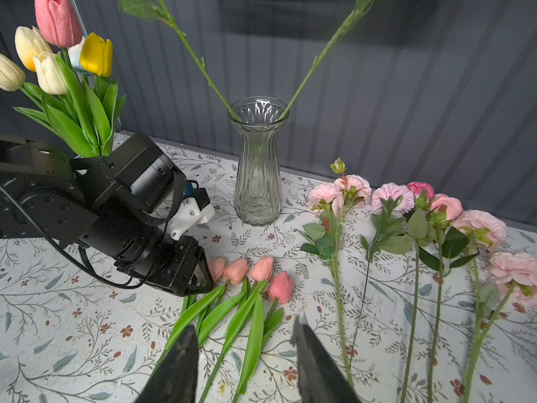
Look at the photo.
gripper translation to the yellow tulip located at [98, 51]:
left by 18 cm / up by 10 cm / forward by 27 cm
